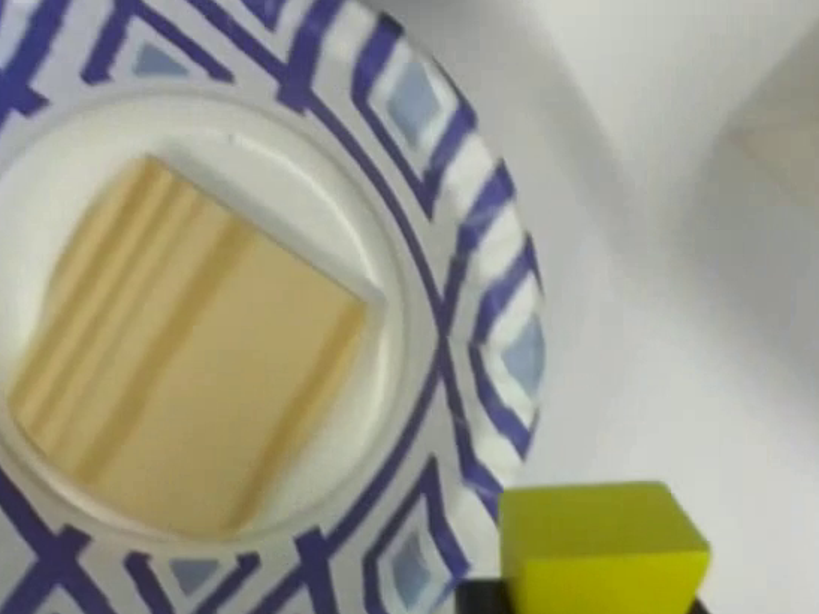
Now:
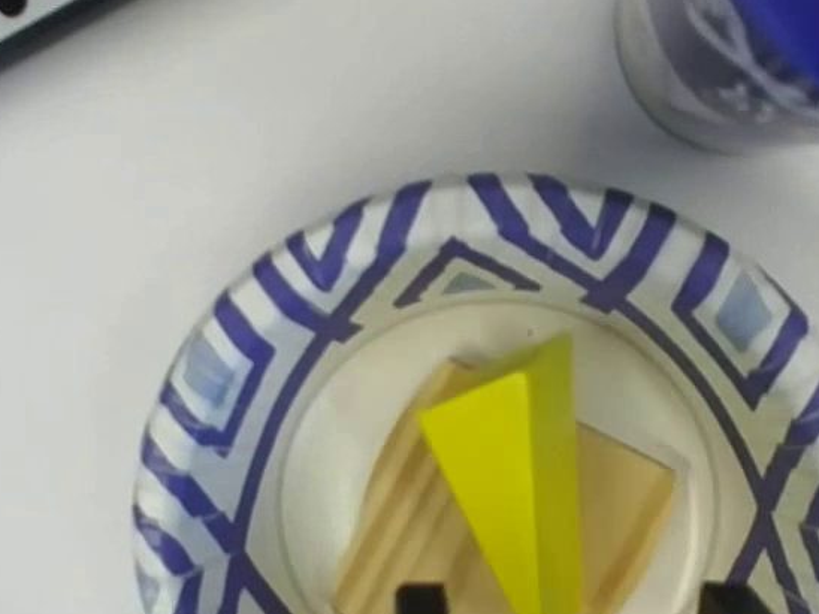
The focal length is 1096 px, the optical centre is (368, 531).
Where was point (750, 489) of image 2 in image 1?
[432, 312]
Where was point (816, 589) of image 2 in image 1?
[477, 409]
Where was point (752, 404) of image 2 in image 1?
[429, 212]
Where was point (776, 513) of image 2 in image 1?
[451, 335]
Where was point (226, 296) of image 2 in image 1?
out of view
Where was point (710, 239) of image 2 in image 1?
[384, 19]
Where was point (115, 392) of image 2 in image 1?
out of view
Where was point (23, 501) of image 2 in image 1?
out of view
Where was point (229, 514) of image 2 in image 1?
out of view
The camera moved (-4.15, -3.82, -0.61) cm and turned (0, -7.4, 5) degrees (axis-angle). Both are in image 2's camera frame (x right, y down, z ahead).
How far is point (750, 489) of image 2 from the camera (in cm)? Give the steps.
Same point in image 1: (432, 312)
Lens distortion: small
With the camera's turn undone = (432, 312) rotated by (0, 7.4, -5) degrees = (556, 298)
Disparity in x = 556 - 750 = -194 px
Pixels from centre = 556 - 368 = 188 px
Depth = (focal length · move right - pixels from centre · move ahead) / disparity = (1096 · (-4.15) - 188 · (-0.61)) / (-194) = (-4548.4 - (-114.68)) / (-194) = -4433.72 / (-194) = 22.9 cm
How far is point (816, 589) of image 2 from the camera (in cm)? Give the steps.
Same point in image 1: (477, 409)
Lens distortion: small
With the camera's turn undone = (477, 409) rotated by (0, 7.4, -5) degrees = (611, 391)
Disparity in x = 611 - 816 = -205 px
Pixels from centre = 611 - 368 = 243 px
Depth = (focal length · move right - pixels from centre · move ahead) / disparity = (1096 · (-4.15) - 243 · (-0.61)) / (-205) = (-4548.4 - (-148.23)) / (-205) = -4400.17 / (-205) = 21.5 cm
